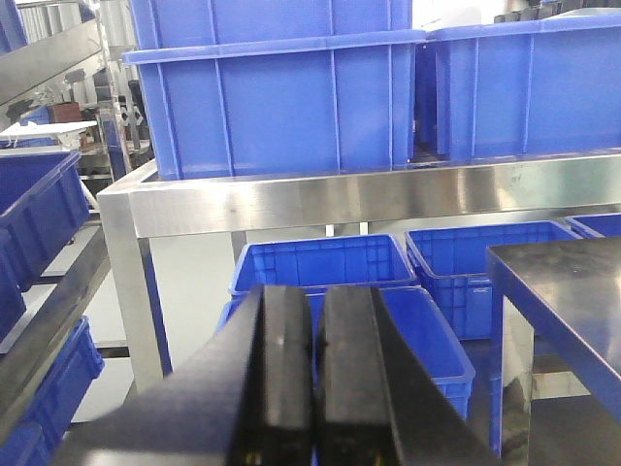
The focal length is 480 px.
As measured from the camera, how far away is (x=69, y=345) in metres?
1.144

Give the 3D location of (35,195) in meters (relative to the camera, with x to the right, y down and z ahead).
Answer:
(-0.543, -0.029, 0.988)

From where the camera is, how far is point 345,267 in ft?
4.451

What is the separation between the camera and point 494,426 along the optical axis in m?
0.622

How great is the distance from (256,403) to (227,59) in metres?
0.530

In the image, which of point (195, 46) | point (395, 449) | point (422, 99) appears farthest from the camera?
point (422, 99)

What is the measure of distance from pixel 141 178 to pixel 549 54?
0.529m

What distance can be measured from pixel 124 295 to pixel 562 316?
47.7 cm

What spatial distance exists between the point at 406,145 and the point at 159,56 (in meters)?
0.308

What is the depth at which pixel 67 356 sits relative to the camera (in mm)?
1125

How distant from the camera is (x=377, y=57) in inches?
22.03

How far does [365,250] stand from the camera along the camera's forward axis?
135.6 cm

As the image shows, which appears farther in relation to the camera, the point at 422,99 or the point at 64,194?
the point at 64,194

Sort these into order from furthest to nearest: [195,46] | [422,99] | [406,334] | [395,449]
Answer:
[406,334] > [422,99] > [195,46] > [395,449]

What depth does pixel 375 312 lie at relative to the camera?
0.102 meters

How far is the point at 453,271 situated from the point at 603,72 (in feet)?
2.908

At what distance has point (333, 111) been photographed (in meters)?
0.583

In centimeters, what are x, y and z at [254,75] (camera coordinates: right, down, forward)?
(-5.4, -16.0, 57.0)

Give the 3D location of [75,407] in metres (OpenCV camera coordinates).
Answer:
(-0.524, 0.459, 1.119)

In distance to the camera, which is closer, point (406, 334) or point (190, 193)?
point (190, 193)

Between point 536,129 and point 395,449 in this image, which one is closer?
point 395,449

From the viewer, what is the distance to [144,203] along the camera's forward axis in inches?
22.08
